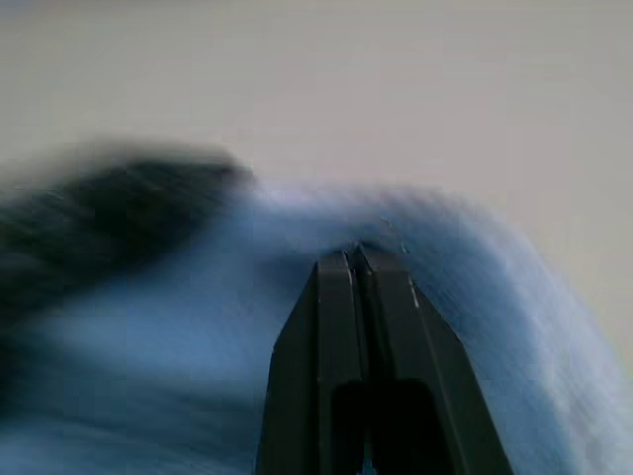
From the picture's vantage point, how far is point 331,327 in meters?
0.064

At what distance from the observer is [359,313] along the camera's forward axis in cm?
7.4

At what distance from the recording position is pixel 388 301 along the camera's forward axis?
6.8 centimetres

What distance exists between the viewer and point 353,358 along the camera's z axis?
0.059 meters

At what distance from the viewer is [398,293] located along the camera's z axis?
0.070 metres

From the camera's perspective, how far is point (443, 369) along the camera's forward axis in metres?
0.060

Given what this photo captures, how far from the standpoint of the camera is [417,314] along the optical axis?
2.59 inches

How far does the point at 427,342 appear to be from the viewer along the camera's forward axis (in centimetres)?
6.1

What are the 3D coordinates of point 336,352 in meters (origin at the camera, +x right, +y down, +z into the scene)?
(0.004, 0.018, 0.060)

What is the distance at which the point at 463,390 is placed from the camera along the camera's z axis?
0.058 m
